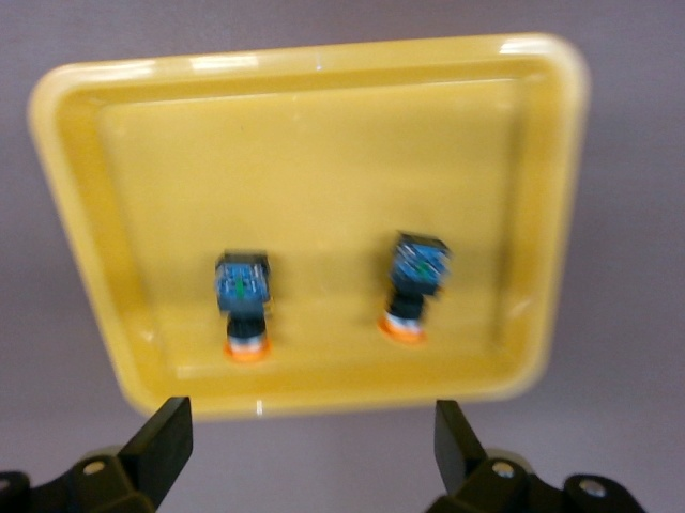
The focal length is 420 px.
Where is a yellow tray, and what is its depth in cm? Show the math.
Position in the image: (298, 154)
Edges: (72, 245), (568, 211)
Size in pixels = √((568 - 72)² + (245 - 211)²) = 497 px
Real size ≈ 34.0 cm
Distance from the camera = focal length × real size / size in pixels = 420 × 34.0 / 497 = 28.7 cm
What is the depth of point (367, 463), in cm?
40.1
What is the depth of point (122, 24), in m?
0.252
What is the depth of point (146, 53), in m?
0.259
